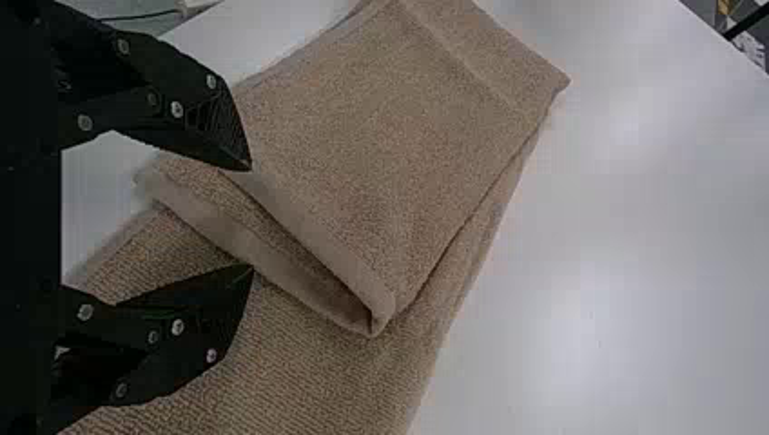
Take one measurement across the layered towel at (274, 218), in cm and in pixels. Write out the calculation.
True span ≈ 18.9 cm
Endpoints: (153, 163), (459, 303)
Apparent span = √((459 - 153)² + (303 - 163)²) = 337 px
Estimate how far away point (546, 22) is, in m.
0.434
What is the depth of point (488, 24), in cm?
37.8
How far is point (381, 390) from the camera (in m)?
0.200
